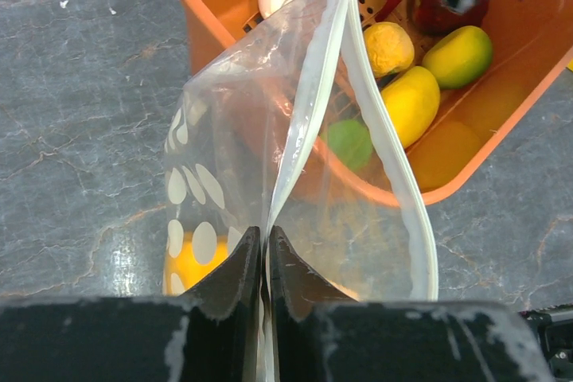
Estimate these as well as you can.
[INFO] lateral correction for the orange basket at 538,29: right
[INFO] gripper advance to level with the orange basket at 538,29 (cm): 28.0
